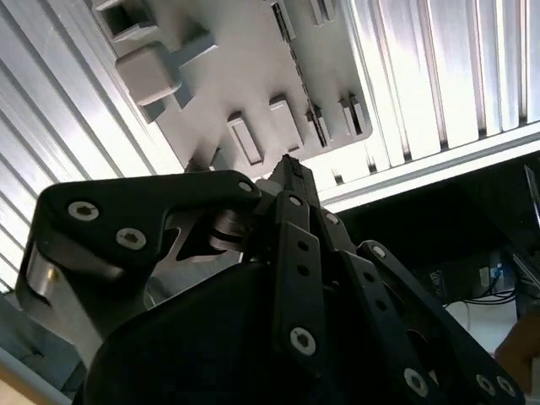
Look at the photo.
range the surface at (326, 116) to the surface at (48, 248): 30.7 centimetres.
less depth (the surface at (448, 270) vs the surface at (444, 337)): The surface at (444, 337).
depth to the surface at (326, 116): 34.4 centimetres.
